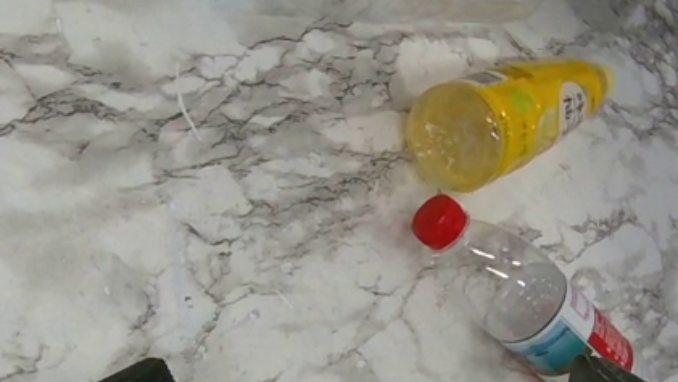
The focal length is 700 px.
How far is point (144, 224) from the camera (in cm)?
34.0
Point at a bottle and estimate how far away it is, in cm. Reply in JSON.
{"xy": [530, 308], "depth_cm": 44.6}
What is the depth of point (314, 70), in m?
0.414
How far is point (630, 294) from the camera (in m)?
0.620
